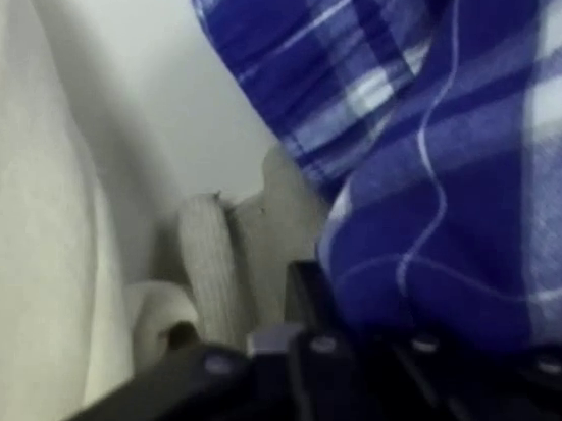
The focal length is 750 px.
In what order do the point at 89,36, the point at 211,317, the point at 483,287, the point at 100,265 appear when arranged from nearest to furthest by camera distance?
the point at 483,287
the point at 100,265
the point at 211,317
the point at 89,36

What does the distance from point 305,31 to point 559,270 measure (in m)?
0.081

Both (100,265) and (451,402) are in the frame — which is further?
(100,265)

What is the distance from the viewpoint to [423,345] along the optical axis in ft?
0.428

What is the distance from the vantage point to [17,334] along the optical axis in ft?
0.519

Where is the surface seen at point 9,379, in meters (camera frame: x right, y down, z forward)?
(-0.059, 0.037, 0.157)

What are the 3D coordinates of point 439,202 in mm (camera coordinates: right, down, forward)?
(27, -1, 135)

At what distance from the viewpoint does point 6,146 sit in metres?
0.165

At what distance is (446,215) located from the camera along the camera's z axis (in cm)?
13.4

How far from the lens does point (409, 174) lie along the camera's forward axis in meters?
0.141

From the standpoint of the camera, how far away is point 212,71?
0.786ft

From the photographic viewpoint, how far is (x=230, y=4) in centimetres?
17.6

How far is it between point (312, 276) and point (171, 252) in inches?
4.34

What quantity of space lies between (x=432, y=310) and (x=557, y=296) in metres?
0.020

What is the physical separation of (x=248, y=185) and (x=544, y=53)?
0.134 m

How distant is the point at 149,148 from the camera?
0.250 metres

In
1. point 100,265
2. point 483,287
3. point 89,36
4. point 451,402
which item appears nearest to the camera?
point 451,402

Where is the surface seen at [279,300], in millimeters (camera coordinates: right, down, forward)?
(-1, 27, 226)

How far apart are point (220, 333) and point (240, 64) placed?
79 mm

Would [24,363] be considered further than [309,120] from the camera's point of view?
No

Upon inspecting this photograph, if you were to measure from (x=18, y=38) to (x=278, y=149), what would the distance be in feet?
0.296

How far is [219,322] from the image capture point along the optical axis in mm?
217

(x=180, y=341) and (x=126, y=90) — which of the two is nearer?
(x=180, y=341)
